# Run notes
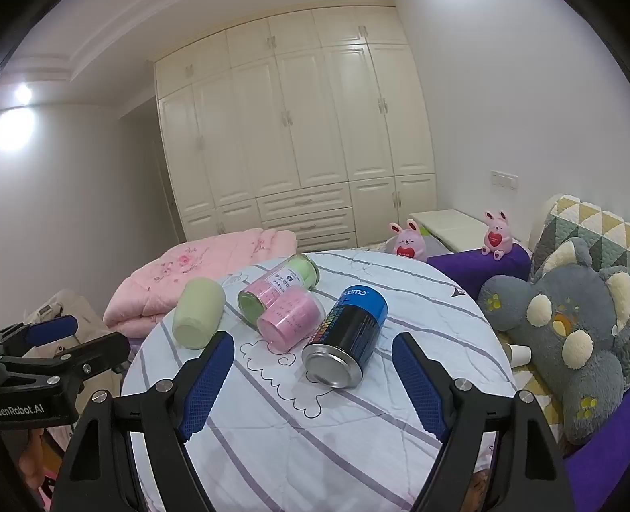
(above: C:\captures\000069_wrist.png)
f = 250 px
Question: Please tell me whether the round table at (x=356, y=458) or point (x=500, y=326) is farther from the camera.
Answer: Point (x=500, y=326)

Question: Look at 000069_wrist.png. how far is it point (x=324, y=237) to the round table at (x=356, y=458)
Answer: Around 6.8 ft

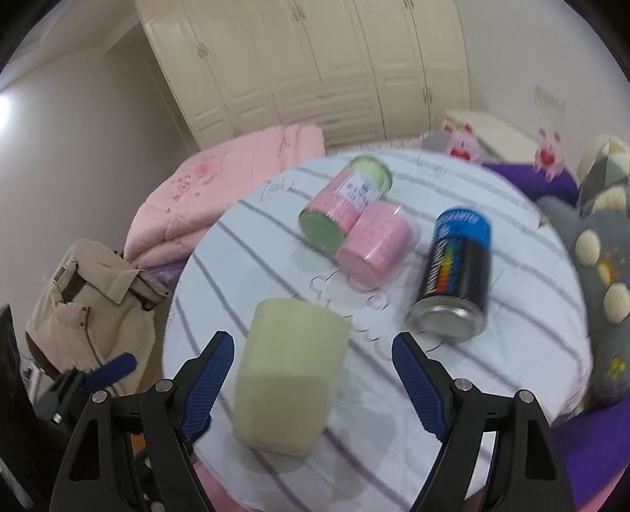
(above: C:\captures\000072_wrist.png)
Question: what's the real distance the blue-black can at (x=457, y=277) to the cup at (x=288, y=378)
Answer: Around 0.4 ft

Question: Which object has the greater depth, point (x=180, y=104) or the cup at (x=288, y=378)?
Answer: Point (x=180, y=104)

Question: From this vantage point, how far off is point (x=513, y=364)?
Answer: Around 0.5 ft

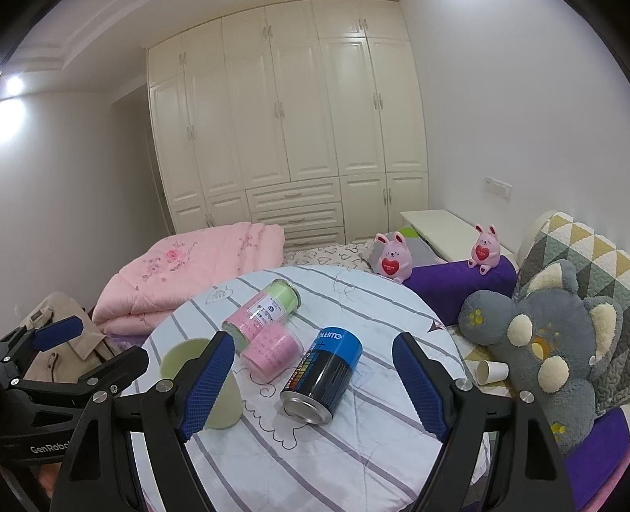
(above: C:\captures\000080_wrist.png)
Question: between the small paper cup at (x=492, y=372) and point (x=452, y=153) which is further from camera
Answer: Point (x=452, y=153)

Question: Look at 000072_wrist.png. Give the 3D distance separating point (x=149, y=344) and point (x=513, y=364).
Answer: Around 3.0 ft

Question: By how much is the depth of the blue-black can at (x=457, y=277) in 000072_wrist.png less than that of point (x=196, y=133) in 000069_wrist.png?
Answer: 5.6 ft

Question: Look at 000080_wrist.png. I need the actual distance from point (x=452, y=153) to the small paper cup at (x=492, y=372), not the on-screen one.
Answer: Around 4.9 ft

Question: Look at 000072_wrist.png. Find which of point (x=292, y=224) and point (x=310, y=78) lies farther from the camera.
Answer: Point (x=310, y=78)

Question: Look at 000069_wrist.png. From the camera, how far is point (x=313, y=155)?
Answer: Around 6.4 ft

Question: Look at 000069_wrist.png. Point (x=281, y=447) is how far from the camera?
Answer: Around 0.6 ft

